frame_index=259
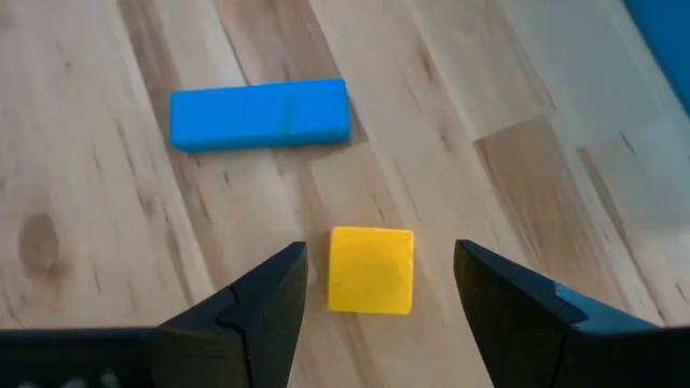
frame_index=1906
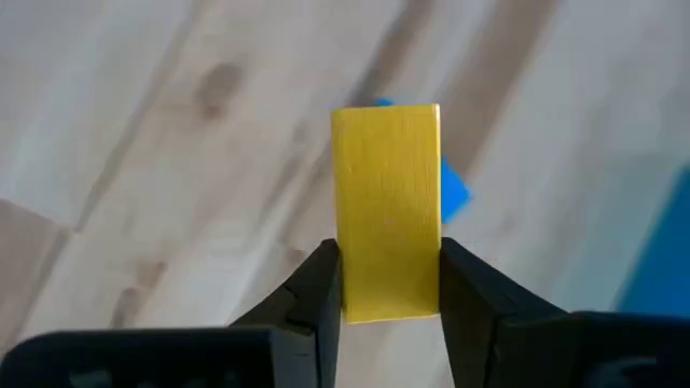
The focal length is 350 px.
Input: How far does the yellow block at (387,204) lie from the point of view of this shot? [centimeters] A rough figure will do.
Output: 9 cm.
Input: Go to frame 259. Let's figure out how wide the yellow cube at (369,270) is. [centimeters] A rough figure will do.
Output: 3 cm.
